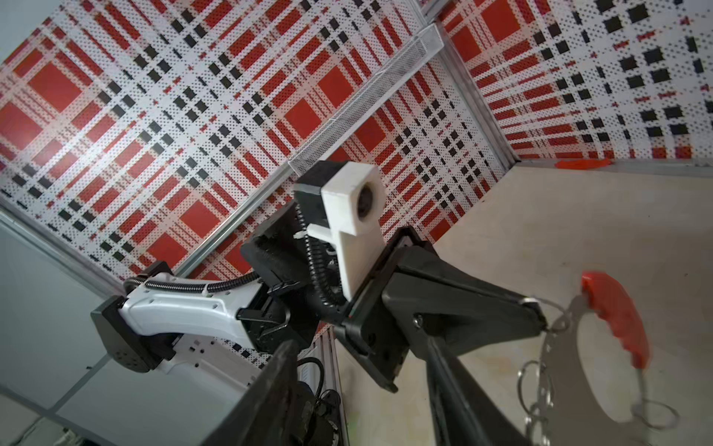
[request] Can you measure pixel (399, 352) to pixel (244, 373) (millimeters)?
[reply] About 353 mm
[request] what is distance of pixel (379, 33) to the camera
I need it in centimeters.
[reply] About 65.2 cm
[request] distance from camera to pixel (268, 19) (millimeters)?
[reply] About 599 mm
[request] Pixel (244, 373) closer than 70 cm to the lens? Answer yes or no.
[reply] Yes
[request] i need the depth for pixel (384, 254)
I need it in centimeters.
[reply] About 19.5 cm
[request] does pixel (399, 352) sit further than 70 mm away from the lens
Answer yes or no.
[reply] Yes
